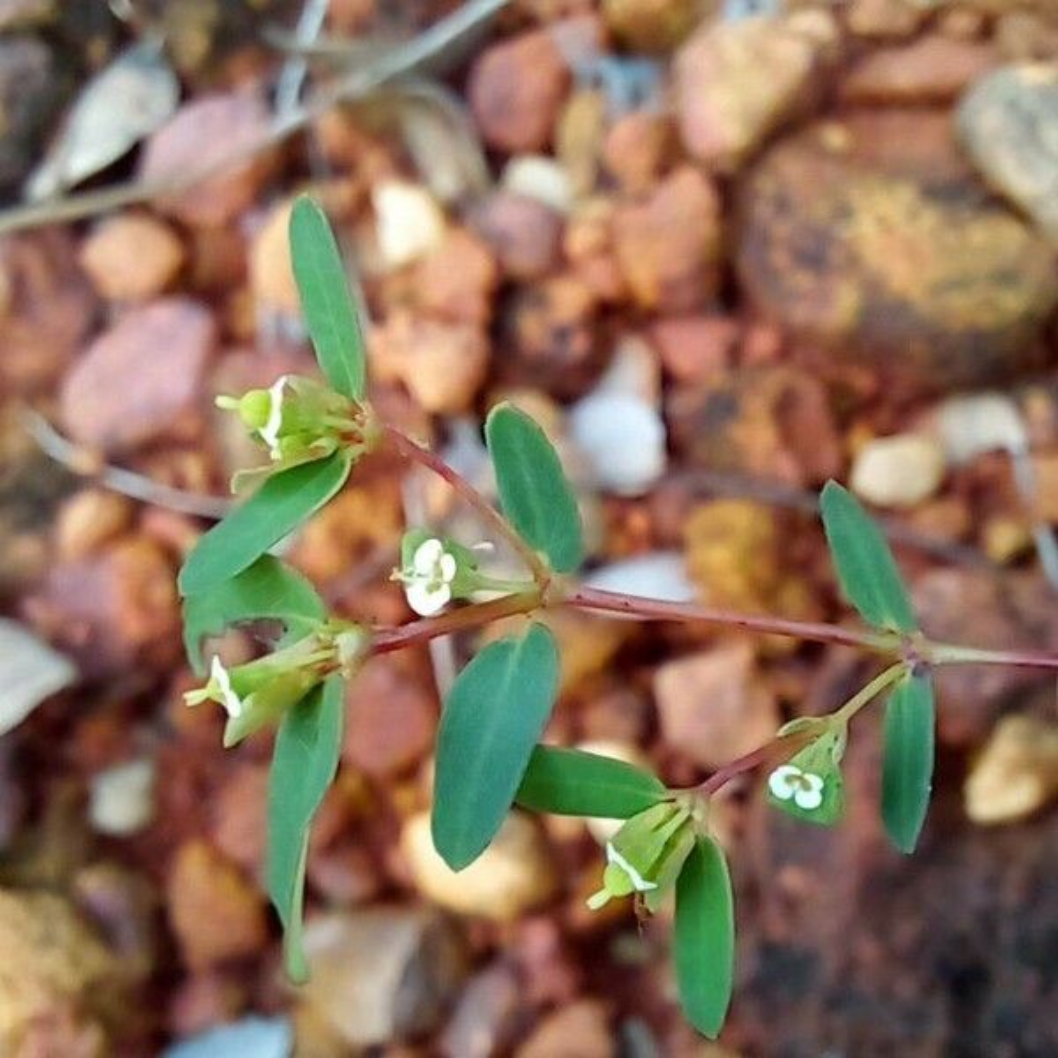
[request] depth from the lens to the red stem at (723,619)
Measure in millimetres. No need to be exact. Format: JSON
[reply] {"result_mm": 106}
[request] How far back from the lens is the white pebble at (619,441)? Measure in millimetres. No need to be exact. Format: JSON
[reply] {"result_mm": 144}
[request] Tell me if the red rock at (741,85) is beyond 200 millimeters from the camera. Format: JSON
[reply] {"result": false}
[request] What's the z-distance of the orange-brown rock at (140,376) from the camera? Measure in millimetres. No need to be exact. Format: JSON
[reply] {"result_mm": 148}
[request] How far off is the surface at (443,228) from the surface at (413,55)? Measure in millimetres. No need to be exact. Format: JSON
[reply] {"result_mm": 11}
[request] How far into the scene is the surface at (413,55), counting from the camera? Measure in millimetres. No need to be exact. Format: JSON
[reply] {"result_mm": 150}
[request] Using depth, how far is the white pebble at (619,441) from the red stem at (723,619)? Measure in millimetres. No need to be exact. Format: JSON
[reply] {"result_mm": 40}
